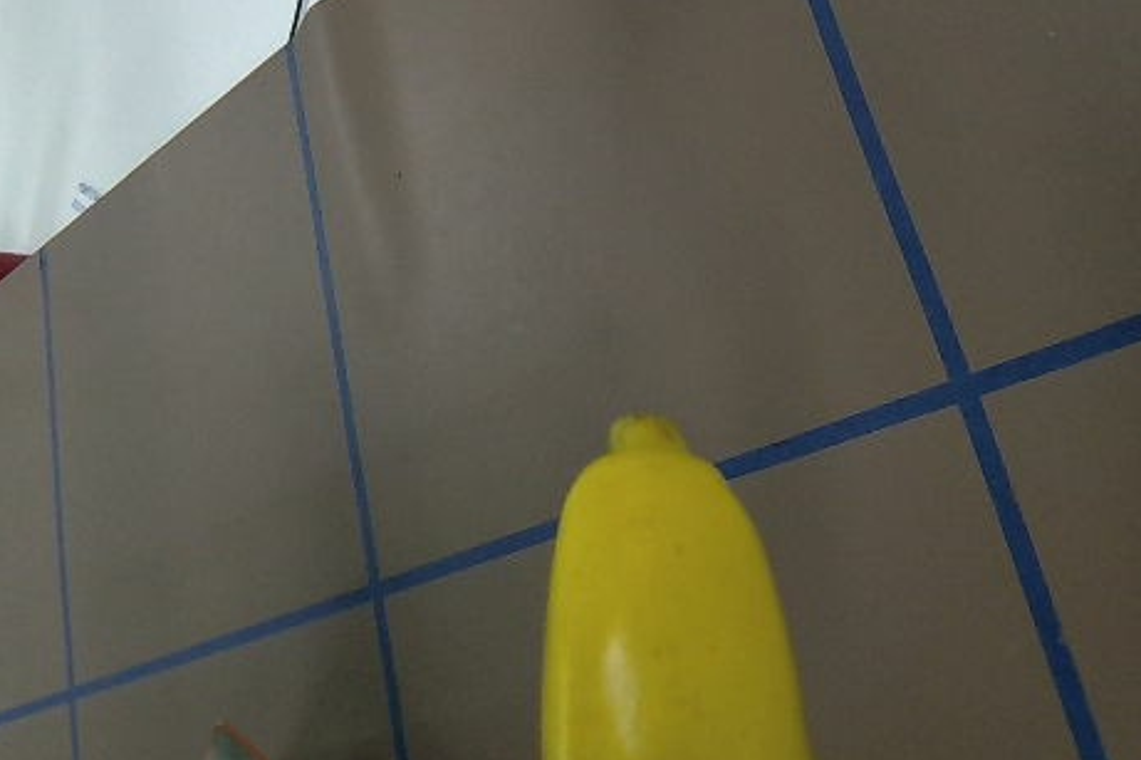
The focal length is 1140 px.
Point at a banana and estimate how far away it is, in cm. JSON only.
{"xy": [671, 689], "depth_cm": 14.4}
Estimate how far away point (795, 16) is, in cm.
56.4
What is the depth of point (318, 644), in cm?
74.1
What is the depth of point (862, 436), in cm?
51.2
